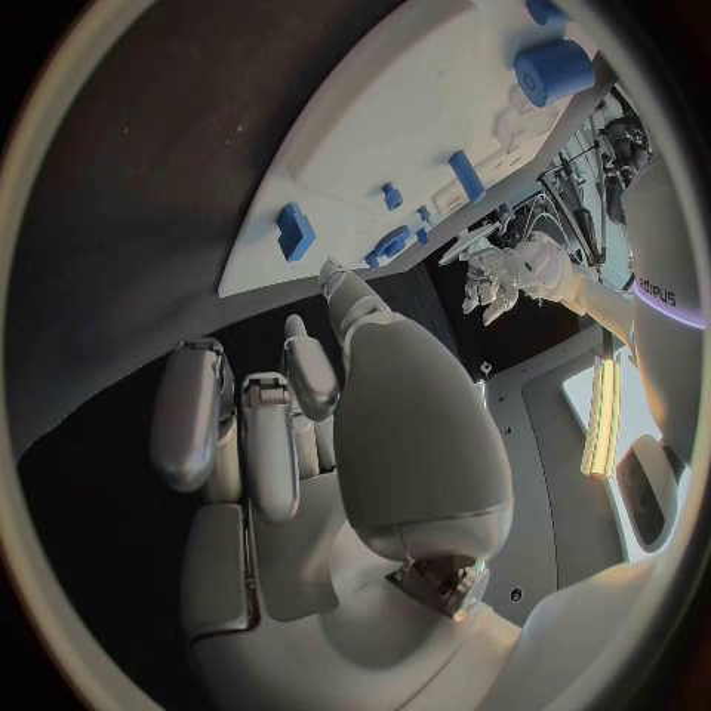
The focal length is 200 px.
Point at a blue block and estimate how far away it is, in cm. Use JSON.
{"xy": [296, 233], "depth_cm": 11.2}
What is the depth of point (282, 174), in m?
0.087
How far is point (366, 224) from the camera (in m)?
0.204
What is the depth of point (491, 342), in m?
2.475
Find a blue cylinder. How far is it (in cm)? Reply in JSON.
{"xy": [459, 163], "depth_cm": 12.1}
